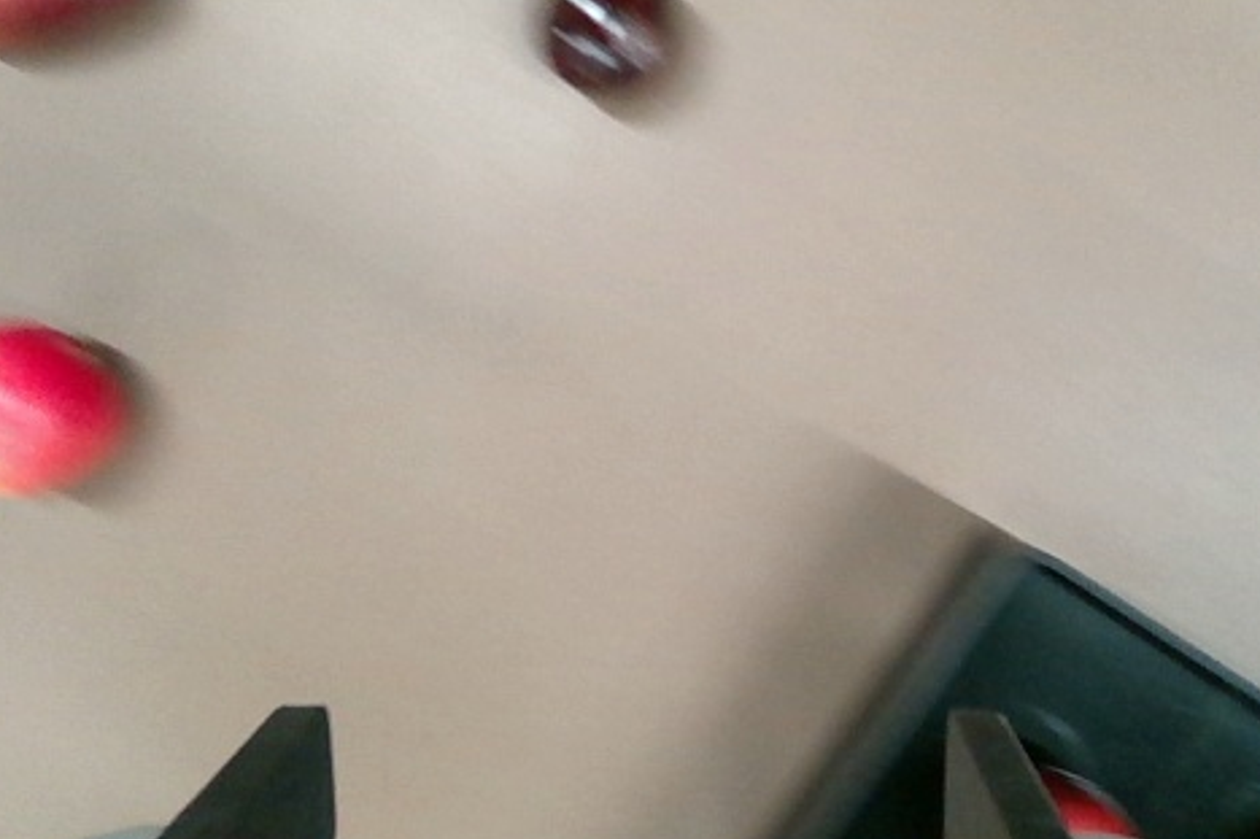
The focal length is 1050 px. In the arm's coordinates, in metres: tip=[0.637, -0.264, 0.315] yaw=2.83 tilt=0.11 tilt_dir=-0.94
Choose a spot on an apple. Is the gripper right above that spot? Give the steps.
Apple: pixel (14, 411)
Going straight down, the gripper lands at: (747, 488)
Offset right in the picture ~ -0.320 m
Offset up in the picture ~ 0.042 m
Picture right, in the arm's axes = (cos(yaw), sin(yaw)) = (cos(2.83), sin(2.83)) = (-0.952, 0.307)
Picture up, in the arm's axes = (-sin(yaw), cos(yaw)) = (-0.307, -0.952)
Move = offset right * picture right + offset up * picture up = -0.320 * (-0.952, 0.307) + 0.042 * (-0.307, -0.952) = (0.292, -0.138) m
New position = tip + move = (0.637, -0.264) + (0.292, -0.138) = (0.929, -0.402) m
Length of the move = sqrt(0.292**2 + (-0.138)**2) = 0.323 m
Lined up (within 0.02 m)? 0.323 >= 0.02, so no
